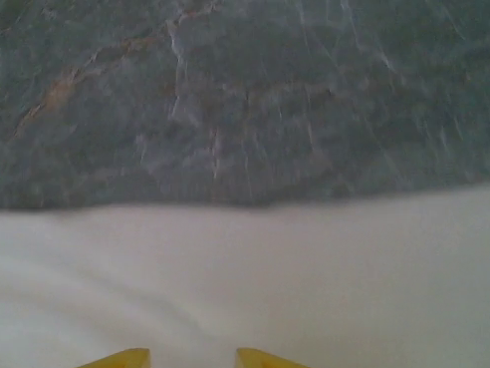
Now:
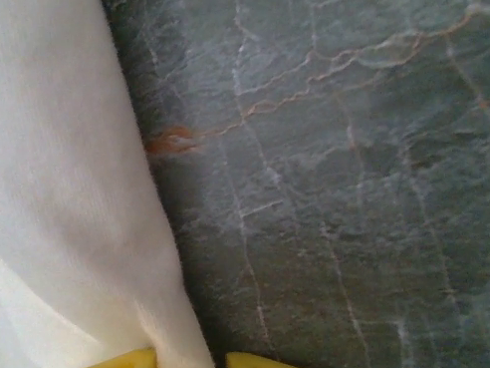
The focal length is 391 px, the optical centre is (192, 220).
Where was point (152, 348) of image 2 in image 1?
moved
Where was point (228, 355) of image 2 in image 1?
on the gripper
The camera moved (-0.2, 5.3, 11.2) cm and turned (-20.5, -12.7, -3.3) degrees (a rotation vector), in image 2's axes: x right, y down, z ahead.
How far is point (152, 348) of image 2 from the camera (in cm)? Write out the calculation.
Match in image 1: it moved, so can't triangulate
Estimated depth: about 8.6 cm
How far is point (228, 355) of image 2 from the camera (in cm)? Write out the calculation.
Match in image 1: it moves with the camera, so can't triangulate
Estimated depth: about 8.5 cm
